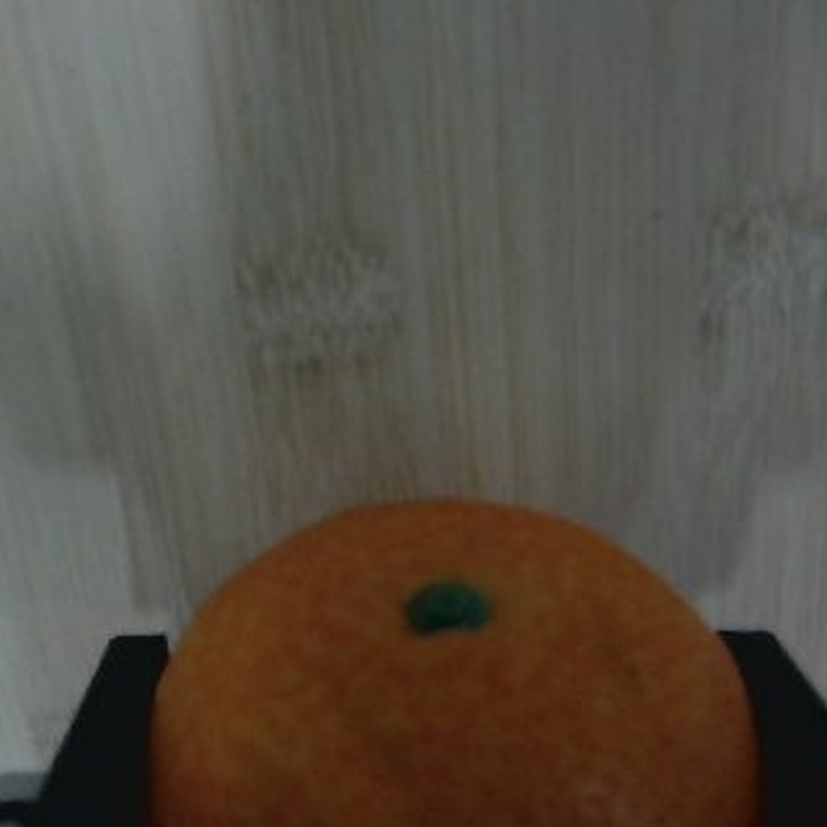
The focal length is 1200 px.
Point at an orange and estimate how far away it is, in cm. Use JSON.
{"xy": [432, 686], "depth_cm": 11.4}
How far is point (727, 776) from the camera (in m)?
0.113
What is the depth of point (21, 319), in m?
0.143
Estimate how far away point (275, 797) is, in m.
0.110
